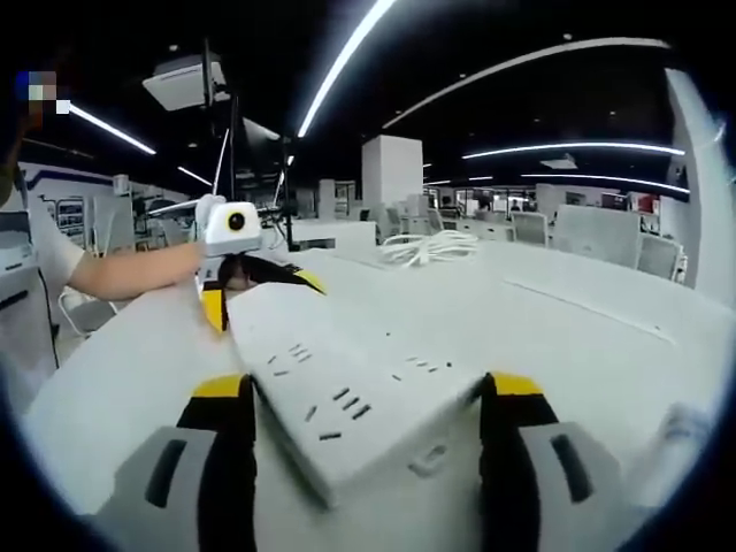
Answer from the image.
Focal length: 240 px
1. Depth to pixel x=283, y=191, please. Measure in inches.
60.8 inches, roughly.
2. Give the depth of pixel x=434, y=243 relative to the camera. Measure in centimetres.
Close to 46.3 centimetres.
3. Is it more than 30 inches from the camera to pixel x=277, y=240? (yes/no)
Yes
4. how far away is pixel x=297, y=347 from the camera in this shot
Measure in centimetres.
I'd say 14.1 centimetres.
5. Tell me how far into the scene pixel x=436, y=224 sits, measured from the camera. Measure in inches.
That's 136.1 inches.
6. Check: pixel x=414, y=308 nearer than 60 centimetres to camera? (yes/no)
Yes
